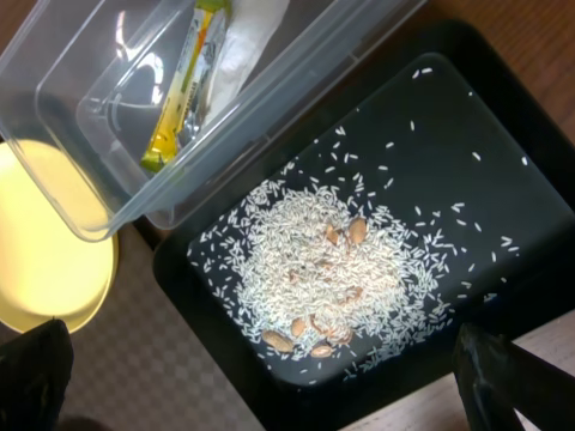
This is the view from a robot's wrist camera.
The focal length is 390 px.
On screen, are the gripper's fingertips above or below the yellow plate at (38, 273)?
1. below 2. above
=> 1. below
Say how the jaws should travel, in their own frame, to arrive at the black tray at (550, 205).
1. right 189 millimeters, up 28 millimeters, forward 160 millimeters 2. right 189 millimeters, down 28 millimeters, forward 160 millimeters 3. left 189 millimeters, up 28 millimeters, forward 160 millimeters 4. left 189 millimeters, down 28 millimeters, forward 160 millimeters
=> 2. right 189 millimeters, down 28 millimeters, forward 160 millimeters
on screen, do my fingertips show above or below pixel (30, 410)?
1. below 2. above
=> 2. above
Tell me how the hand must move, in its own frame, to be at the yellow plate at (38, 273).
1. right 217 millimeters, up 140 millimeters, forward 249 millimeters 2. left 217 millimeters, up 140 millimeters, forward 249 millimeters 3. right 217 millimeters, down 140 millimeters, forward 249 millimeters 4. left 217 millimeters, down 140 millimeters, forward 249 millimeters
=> 4. left 217 millimeters, down 140 millimeters, forward 249 millimeters
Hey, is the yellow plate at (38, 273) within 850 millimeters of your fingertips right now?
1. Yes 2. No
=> 1. Yes
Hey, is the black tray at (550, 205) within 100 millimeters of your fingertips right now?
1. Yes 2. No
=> 2. No
